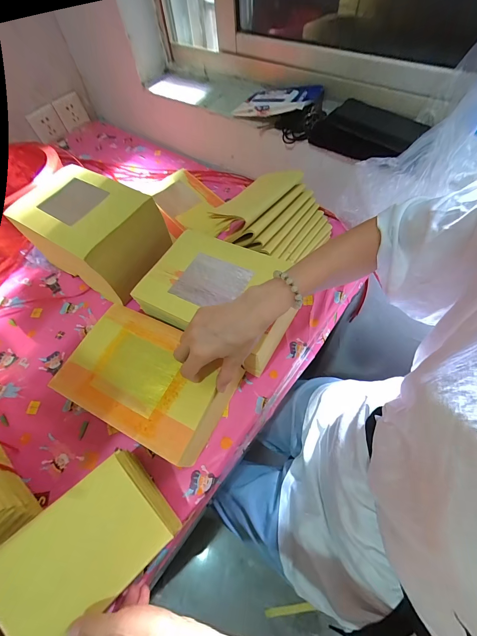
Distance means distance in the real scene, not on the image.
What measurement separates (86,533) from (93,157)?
3.074ft

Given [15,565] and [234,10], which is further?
[234,10]

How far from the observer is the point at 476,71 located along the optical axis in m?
0.393

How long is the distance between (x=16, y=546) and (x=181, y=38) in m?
1.101

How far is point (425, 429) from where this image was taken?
238mm

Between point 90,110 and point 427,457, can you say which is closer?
point 427,457

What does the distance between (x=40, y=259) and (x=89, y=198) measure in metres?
0.215

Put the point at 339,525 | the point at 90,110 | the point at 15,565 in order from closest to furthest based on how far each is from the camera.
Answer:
the point at 15,565, the point at 339,525, the point at 90,110

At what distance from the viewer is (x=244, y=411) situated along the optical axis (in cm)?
43.7

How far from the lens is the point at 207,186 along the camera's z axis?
0.729 m

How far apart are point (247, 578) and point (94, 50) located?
1.646m

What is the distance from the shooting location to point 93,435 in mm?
437

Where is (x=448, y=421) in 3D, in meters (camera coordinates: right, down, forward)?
(0.157, 0.078, 0.211)

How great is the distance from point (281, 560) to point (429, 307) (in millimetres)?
466

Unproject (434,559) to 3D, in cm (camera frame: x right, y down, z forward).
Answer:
(14.0, 17.3, 20.2)

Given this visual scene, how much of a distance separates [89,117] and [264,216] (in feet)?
2.940

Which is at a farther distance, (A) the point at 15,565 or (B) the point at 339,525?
(B) the point at 339,525

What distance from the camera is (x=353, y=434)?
43.2 centimetres

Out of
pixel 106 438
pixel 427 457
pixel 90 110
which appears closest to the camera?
pixel 427 457

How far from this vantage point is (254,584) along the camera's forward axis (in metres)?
0.889

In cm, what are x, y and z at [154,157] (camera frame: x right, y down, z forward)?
(-24.5, -46.5, 82.0)

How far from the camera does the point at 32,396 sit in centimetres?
47.5

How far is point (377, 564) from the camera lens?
344mm
